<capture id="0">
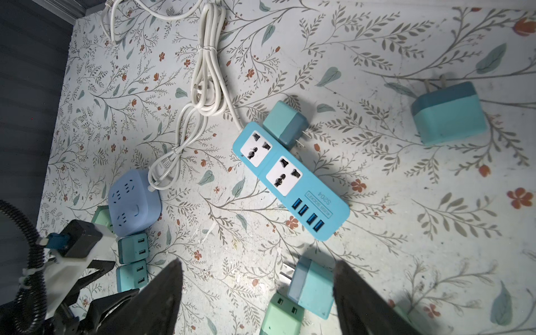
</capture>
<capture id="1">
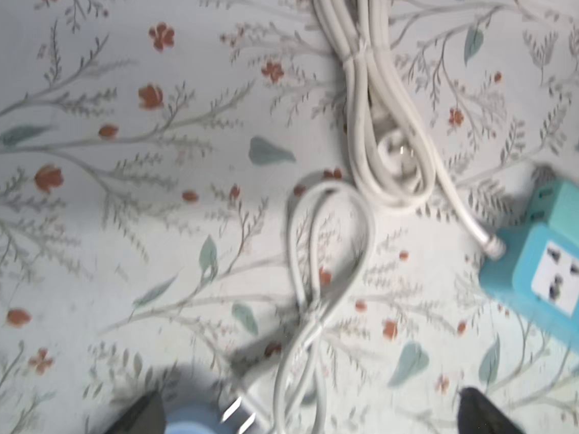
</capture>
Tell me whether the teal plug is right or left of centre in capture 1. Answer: right
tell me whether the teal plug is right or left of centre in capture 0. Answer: left
